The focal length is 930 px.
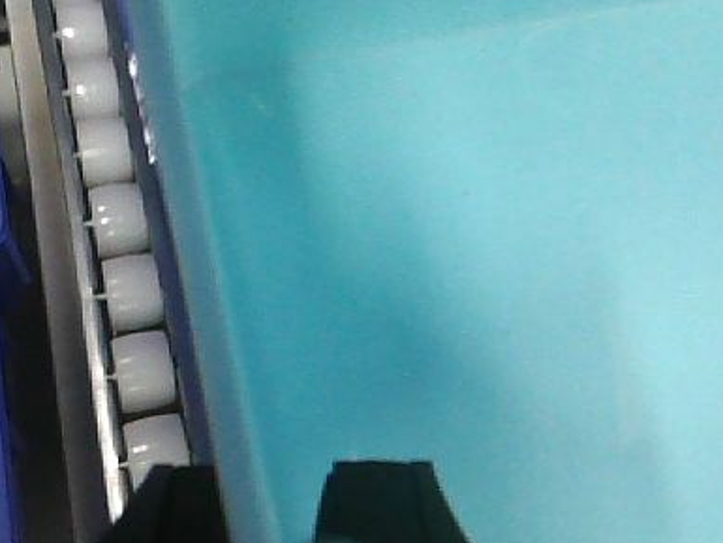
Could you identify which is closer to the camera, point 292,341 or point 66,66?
point 292,341

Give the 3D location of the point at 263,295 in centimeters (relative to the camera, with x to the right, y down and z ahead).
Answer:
(-2.6, 0.6, 24.3)

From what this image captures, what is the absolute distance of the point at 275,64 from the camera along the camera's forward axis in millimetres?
250

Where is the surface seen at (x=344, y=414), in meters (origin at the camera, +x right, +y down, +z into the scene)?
(-0.004, 0.036, 0.232)

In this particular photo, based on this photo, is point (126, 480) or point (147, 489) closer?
point (147, 489)

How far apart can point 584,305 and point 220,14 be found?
11.4cm

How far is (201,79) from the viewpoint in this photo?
0.846 feet

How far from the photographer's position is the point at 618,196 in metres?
0.221

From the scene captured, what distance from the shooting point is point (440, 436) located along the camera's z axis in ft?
0.727

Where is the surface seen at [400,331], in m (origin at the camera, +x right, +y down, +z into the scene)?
(0.009, 0.015, 0.227)

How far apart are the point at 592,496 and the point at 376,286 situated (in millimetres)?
68

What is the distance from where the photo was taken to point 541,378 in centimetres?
21.5

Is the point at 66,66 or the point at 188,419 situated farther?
the point at 66,66

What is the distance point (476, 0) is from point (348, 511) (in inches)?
6.88

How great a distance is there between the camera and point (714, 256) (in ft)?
0.715

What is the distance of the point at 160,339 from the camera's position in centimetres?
33.2

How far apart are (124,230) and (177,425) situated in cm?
8.8

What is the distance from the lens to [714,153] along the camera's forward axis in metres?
0.226

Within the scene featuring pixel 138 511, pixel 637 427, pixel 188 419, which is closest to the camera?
pixel 138 511

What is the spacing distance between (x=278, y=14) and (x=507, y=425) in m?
0.117

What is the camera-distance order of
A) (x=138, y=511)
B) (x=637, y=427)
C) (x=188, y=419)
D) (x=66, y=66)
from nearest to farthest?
(x=138, y=511) < (x=637, y=427) < (x=188, y=419) < (x=66, y=66)

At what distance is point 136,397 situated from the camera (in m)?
0.326

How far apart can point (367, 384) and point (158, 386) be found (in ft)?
0.388
